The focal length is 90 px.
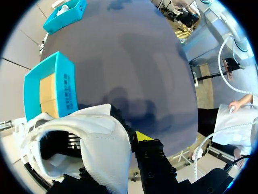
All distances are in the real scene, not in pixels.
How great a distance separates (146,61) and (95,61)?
23.8cm

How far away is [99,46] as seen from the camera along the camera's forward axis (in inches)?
13.68

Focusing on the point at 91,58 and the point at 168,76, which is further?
the point at 168,76

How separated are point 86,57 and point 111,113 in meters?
0.362

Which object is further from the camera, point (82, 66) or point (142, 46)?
point (142, 46)

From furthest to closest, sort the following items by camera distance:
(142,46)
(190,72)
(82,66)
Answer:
(190,72) > (142,46) > (82,66)

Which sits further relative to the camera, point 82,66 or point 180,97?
point 180,97

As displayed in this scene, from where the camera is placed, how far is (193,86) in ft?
1.311

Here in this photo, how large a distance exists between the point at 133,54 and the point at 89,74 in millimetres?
223

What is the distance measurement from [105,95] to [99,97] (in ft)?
0.099

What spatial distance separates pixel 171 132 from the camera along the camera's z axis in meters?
0.379

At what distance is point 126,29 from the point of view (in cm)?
36.4

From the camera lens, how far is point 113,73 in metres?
0.353

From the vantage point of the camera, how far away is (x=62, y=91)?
8.99 inches

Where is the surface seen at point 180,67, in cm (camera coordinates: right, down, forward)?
(28.8, -17.2, 39.1)

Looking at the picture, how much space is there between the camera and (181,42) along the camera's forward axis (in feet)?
2.823

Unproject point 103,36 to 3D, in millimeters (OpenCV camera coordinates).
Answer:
(-133, -333, 350)

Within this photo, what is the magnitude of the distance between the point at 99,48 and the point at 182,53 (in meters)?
0.477

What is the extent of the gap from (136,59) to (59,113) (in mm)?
374

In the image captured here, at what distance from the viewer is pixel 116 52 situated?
0.356 meters

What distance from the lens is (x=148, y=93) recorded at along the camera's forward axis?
367mm

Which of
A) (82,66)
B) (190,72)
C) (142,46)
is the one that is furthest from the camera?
(190,72)

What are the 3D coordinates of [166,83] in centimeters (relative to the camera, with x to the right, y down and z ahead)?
(18.5, -7.5, 37.8)
